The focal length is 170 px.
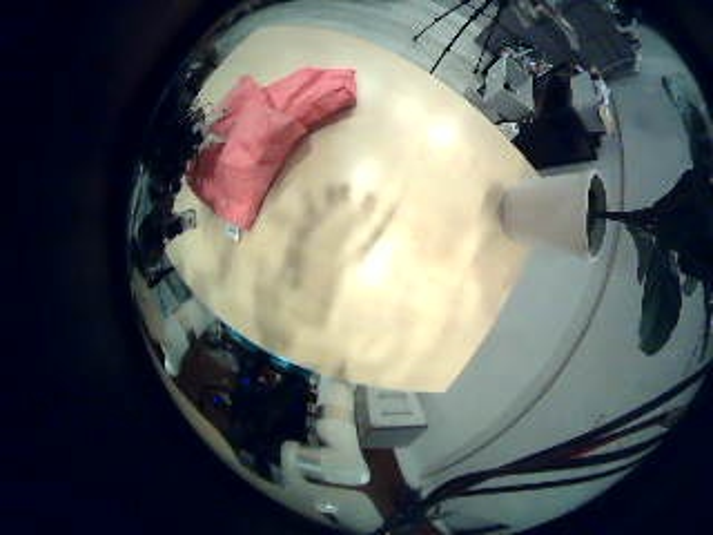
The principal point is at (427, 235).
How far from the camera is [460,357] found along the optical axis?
0.425m

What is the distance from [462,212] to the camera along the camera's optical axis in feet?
1.199

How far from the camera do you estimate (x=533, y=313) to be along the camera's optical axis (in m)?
0.712

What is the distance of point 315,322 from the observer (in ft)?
0.933

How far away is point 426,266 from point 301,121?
0.363 meters

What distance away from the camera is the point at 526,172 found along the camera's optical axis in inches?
16.63

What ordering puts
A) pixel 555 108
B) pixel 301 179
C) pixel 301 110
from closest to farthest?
pixel 301 110
pixel 301 179
pixel 555 108

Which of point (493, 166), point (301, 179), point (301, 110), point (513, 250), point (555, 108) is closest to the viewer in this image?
point (301, 110)

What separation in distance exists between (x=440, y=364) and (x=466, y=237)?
0.371 meters

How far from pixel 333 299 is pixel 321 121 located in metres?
0.342

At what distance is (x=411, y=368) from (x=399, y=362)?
46 millimetres

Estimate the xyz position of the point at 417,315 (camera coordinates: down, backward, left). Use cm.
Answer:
(18.3, -36.0, 2.3)

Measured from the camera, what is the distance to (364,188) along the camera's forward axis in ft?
0.957

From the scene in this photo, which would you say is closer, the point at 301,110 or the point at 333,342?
the point at 301,110

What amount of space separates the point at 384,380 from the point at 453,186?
0.527 metres

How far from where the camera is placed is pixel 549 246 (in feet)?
1.011

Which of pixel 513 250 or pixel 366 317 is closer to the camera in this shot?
pixel 366 317

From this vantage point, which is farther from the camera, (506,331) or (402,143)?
(506,331)

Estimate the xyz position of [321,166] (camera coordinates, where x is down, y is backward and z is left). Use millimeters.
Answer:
(-127, -259, 193)

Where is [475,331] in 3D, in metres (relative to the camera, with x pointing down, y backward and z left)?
(0.272, -0.427, -0.137)

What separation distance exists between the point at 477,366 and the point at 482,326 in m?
0.645

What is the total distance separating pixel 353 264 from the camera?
301mm

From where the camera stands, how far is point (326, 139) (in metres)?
0.254
